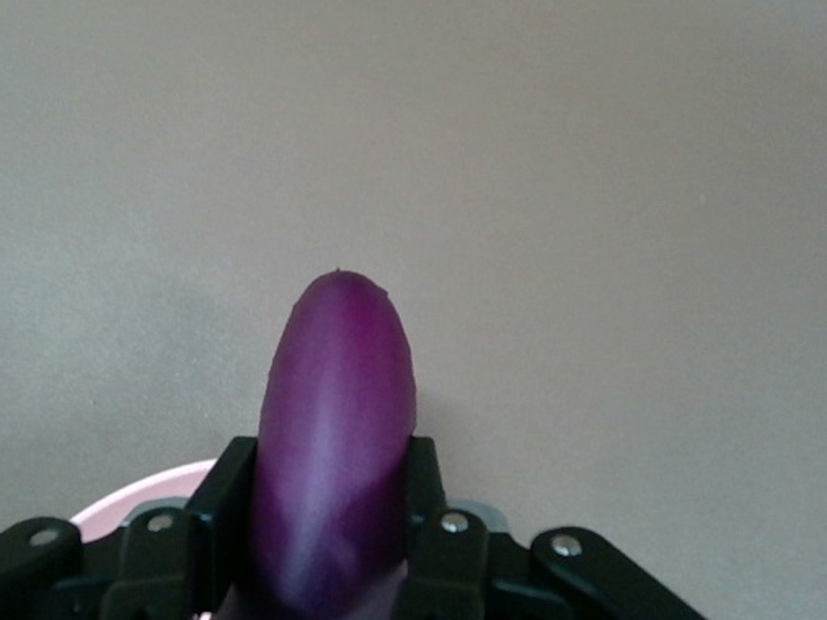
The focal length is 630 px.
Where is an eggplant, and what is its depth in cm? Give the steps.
Pixel: (336, 416)
Edge pixels: (257, 438), (405, 453)
Size in the image = sqrt((405 - 257)^2 + (453 - 438)^2) = 149 px
Actual size ≈ 3.3 cm
Distance from the camera = focal length * actual size / size in the image = 630 * 3.3 / 149 = 14.0 cm
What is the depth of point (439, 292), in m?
0.261
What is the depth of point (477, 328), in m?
0.257
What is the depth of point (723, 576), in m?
0.232
